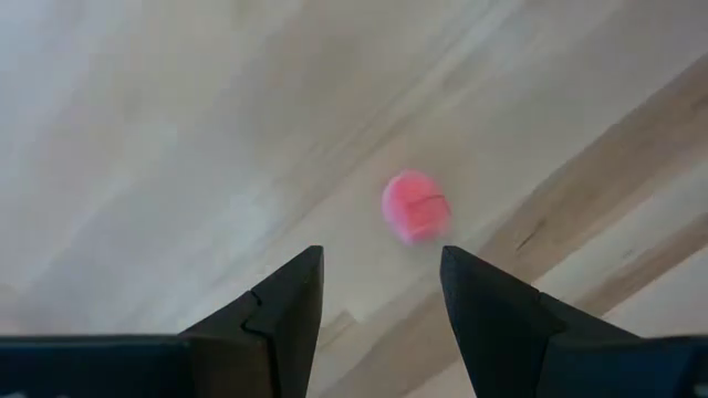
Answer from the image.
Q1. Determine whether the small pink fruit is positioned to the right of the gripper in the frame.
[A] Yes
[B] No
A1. A

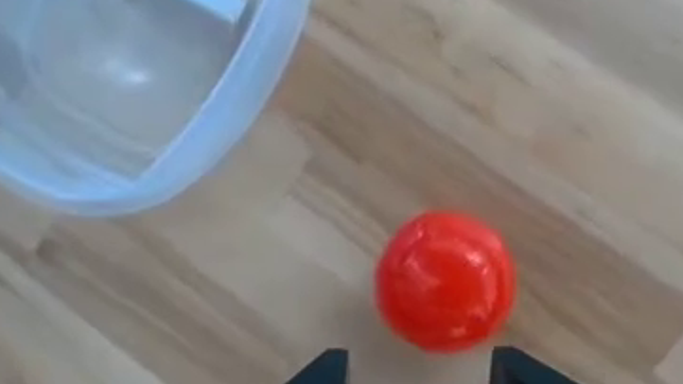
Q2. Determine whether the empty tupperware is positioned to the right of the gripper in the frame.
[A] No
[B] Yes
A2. A

